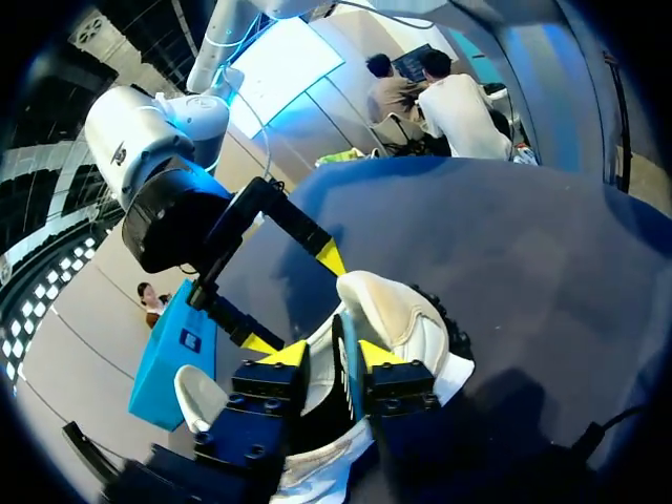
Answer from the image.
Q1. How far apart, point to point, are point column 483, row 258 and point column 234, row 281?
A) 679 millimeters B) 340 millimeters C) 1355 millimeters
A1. A

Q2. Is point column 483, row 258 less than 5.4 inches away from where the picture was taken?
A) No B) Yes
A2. A

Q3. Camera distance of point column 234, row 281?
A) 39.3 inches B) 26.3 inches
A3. B

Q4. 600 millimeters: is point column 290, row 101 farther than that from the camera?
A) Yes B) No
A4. A

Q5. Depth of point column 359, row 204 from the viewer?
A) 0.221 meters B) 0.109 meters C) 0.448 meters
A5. C

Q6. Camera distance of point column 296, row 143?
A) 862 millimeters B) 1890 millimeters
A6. B

